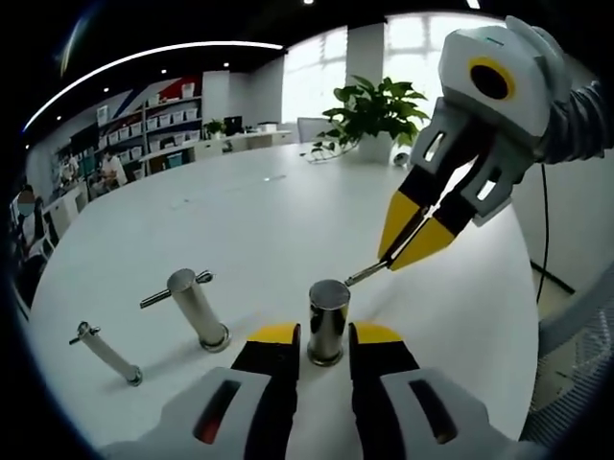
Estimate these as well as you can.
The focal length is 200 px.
1. The spot at pixel x=214, y=286 — depth in cm? Leave out the unit.
17.6
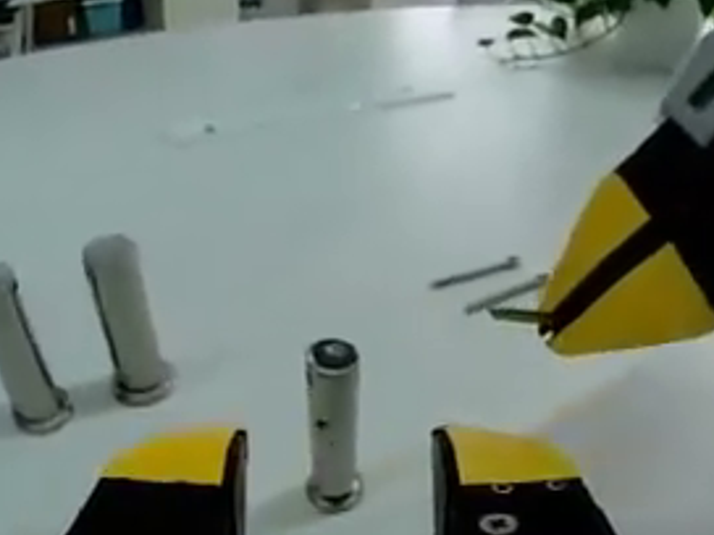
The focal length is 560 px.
2. The spot at pixel x=581, y=310 — depth in cm? Leave out the unit.
15.0
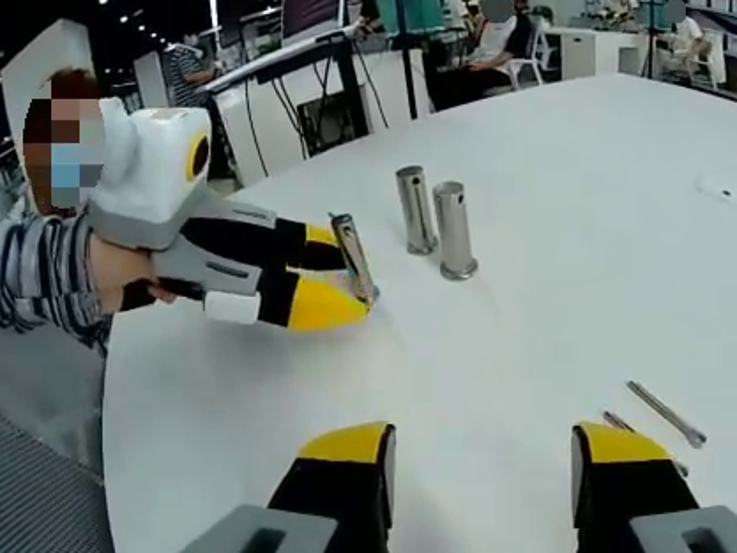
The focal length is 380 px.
3. The spot at pixel x=716, y=306 — depth in cm? Leave out the unit.
15.9
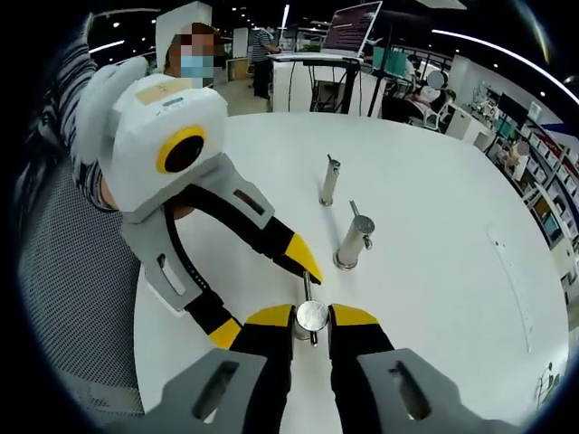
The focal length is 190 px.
4. The spot at pixel x=420, y=325 — depth in cm? Leave out the unit.
15.3
